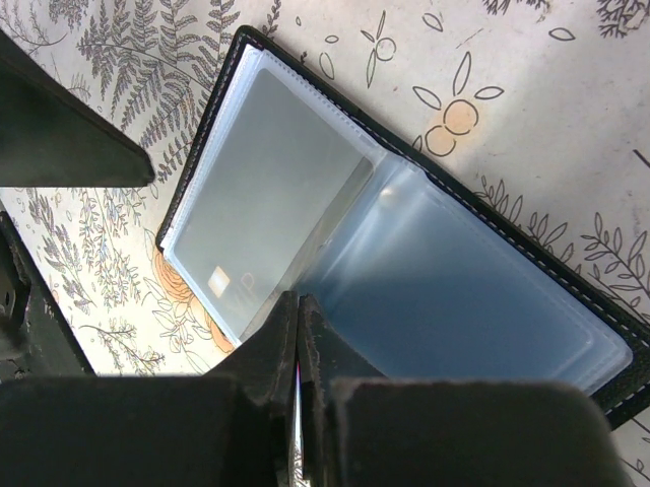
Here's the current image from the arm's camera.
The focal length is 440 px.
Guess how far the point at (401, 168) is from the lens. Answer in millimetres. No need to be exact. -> 122 millimeters.
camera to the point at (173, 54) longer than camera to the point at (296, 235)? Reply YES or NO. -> YES.
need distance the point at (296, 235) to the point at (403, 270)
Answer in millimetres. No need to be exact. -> 37 millimeters.
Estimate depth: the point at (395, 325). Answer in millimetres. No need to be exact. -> 126 millimeters.
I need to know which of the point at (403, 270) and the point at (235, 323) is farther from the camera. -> The point at (235, 323).
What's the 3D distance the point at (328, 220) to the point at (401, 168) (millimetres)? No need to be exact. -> 27 millimeters.
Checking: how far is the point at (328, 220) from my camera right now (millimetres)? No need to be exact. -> 134 millimeters.
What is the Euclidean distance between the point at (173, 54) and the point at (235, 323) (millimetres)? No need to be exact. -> 118 millimeters.
